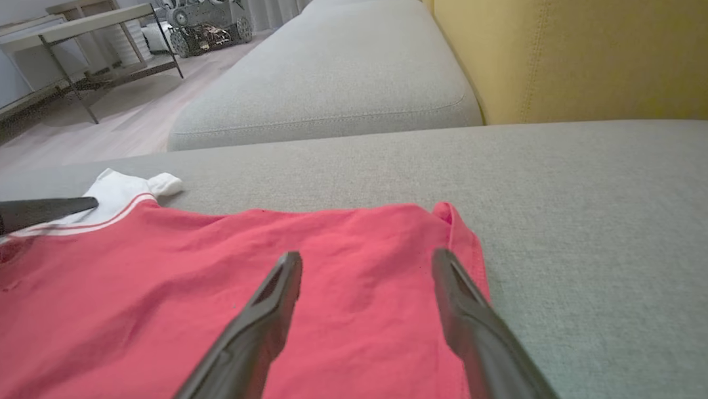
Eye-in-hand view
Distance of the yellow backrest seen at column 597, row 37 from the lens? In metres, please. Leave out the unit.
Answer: 0.38
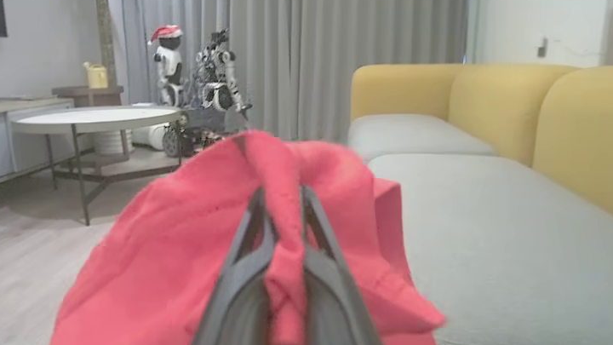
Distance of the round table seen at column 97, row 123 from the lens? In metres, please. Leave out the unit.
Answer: 1.75
